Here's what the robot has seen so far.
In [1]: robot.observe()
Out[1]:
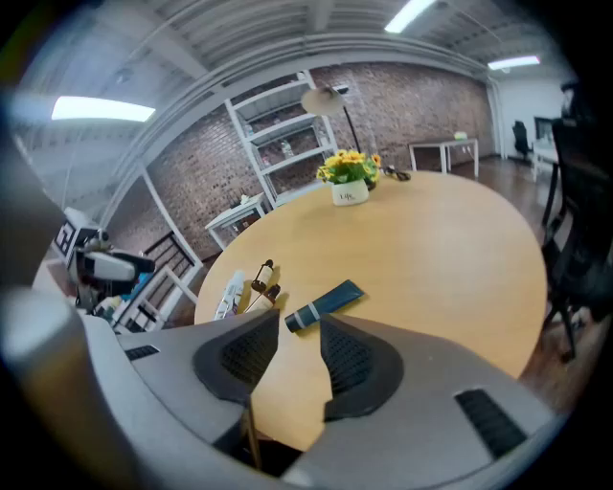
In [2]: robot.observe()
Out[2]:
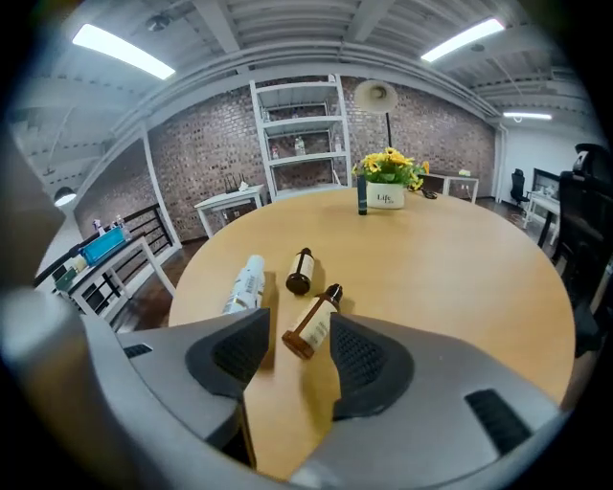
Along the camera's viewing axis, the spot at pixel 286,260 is 253mm out.
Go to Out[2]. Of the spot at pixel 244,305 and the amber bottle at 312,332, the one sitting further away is the spot at pixel 244,305.
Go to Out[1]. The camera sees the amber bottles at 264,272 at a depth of 291mm.
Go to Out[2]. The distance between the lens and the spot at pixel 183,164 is 1871mm.
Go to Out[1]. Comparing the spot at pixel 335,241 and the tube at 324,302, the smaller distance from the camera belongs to the tube at 324,302.
